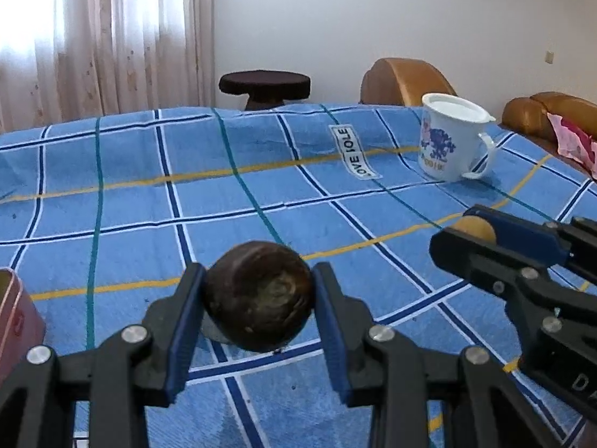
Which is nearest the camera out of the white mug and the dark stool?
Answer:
the white mug
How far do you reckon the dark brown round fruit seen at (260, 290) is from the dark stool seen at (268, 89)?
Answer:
1971 millimetres
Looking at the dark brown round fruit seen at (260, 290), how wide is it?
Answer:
37 millimetres
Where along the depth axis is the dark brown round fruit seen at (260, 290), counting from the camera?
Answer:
102 millimetres
